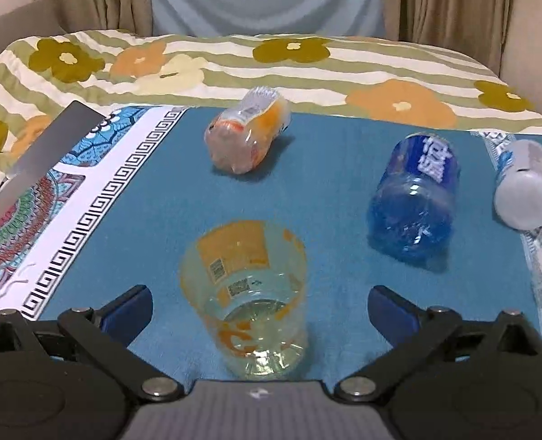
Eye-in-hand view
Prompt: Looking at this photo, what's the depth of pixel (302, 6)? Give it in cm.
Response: 133.5 cm

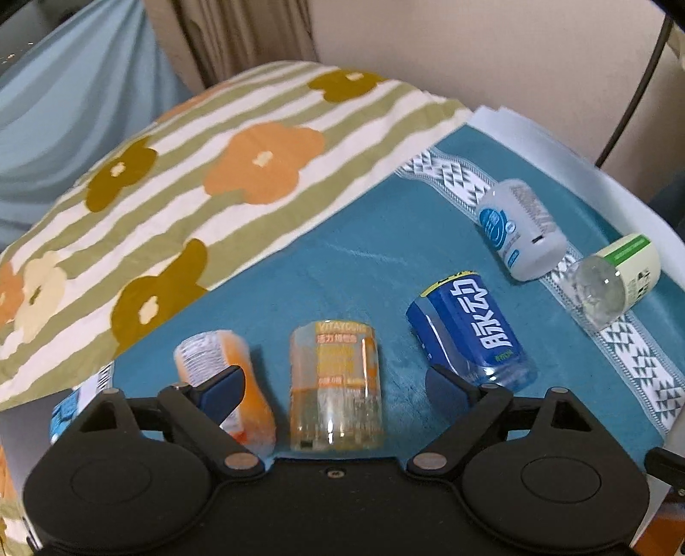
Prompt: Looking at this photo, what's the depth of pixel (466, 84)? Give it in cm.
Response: 72.2 cm

